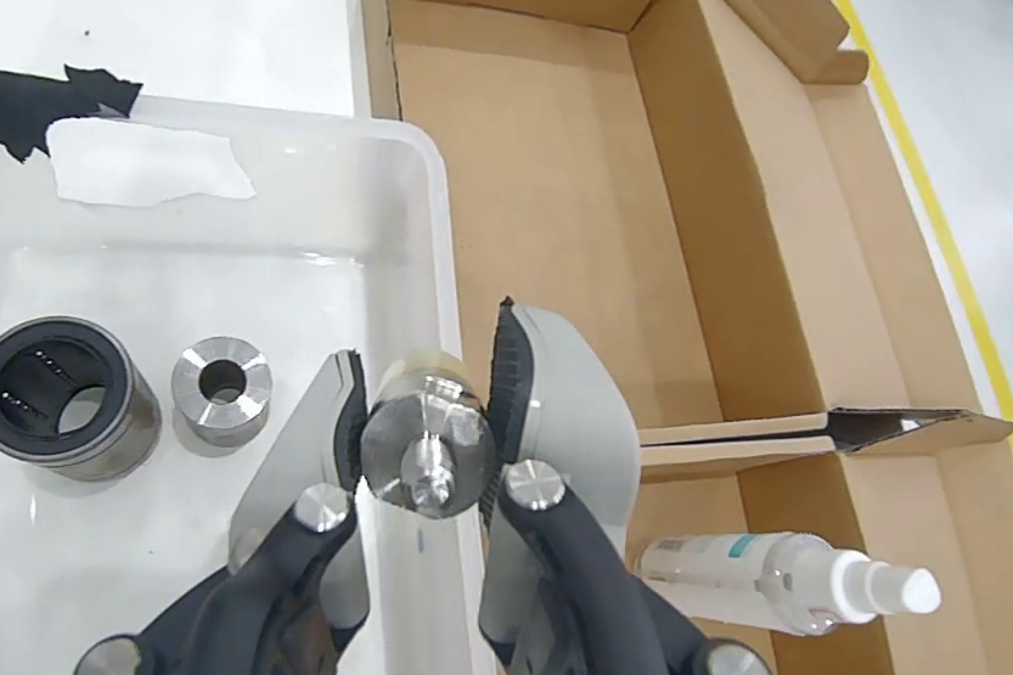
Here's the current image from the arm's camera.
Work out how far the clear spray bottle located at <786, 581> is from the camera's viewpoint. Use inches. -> 8.8 inches from the camera.
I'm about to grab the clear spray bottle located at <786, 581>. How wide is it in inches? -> Maybe 1.6 inches.
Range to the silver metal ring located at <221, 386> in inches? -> 9.8 inches or so.
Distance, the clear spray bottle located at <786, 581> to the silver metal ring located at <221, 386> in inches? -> They're about 9.6 inches apart.
